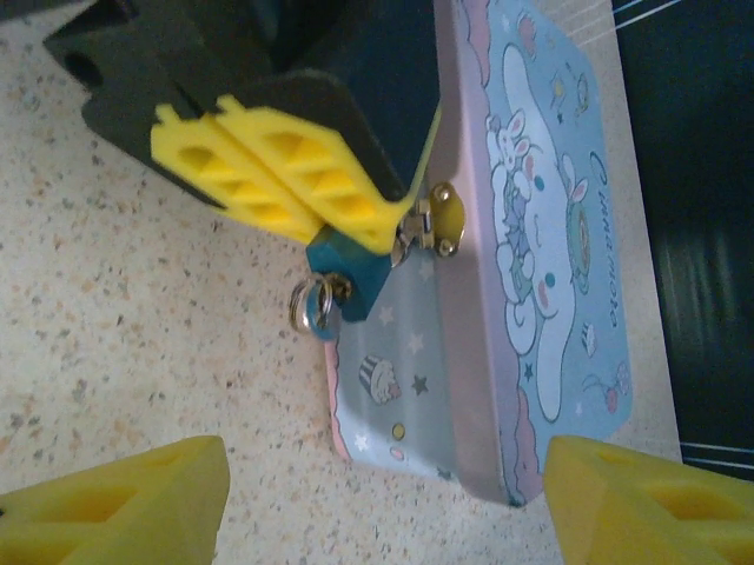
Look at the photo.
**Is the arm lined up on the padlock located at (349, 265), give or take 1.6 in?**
Yes

